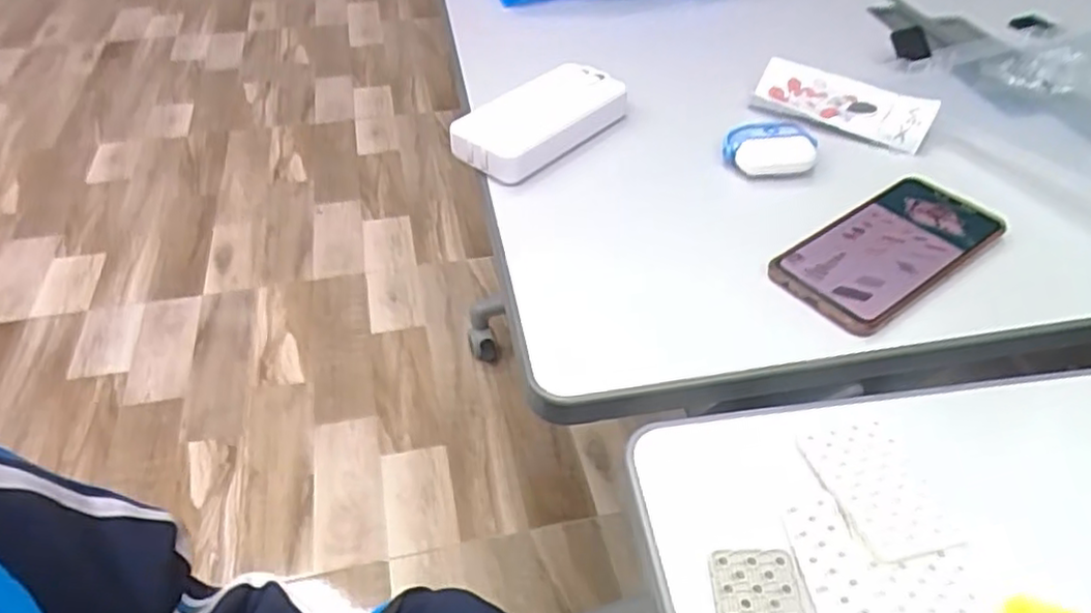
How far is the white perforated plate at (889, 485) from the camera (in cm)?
33.6
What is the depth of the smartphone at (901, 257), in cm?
45.7
